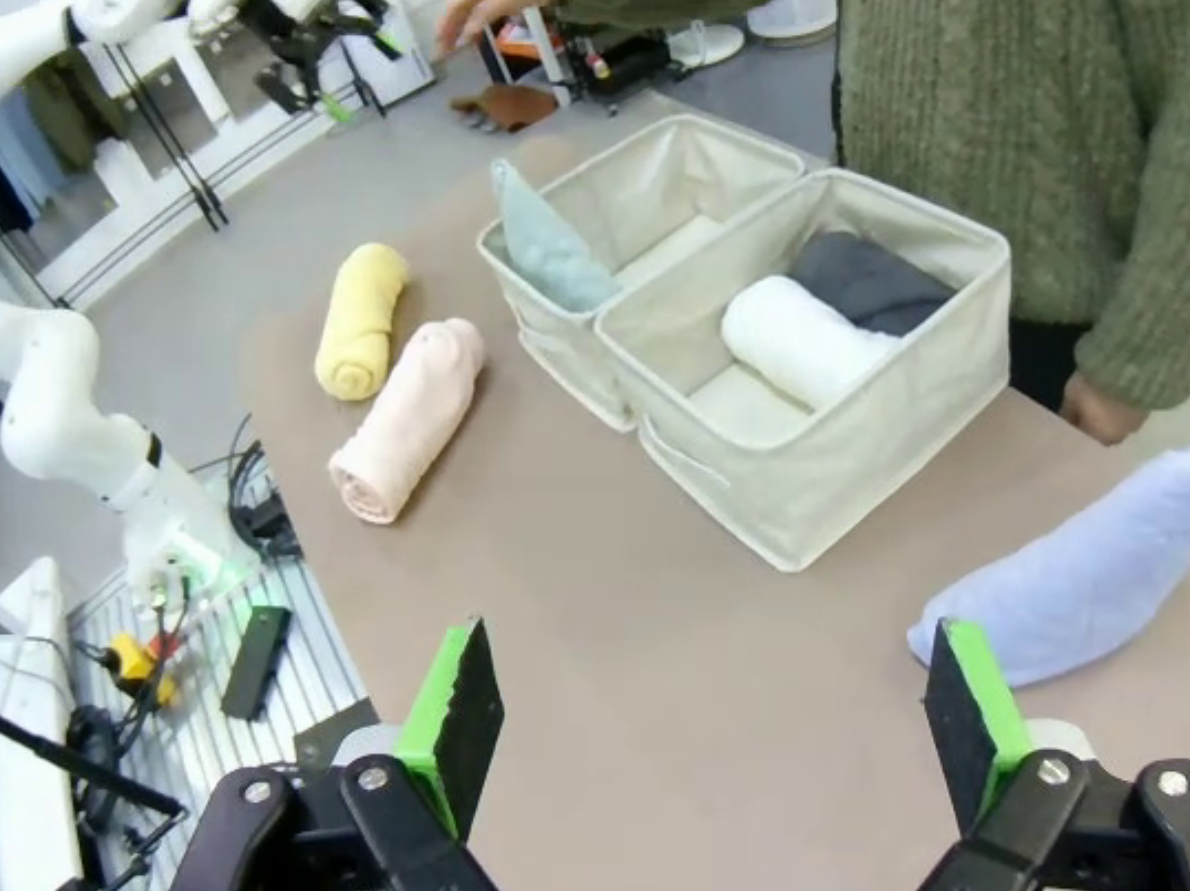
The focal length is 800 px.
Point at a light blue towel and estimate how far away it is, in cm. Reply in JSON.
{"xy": [549, 255], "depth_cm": 73.9}
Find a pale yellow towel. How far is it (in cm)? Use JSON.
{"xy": [352, 359], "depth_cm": 83.6}
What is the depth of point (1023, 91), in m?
0.559
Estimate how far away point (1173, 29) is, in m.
0.425
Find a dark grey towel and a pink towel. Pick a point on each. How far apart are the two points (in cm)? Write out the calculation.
Dark grey towel: pixel (843, 270), depth ≈ 70.2 cm
Pink towel: pixel (377, 469), depth ≈ 70.0 cm
Gap in the image plane ≈ 46.2 cm
Depth gap = 70.2 − 70.0 = 0.2 cm
Distance = √(gap in the image plane² + depth gap²) = √(46.2² + 0.2²) = 46.2 cm
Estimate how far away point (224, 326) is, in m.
2.888
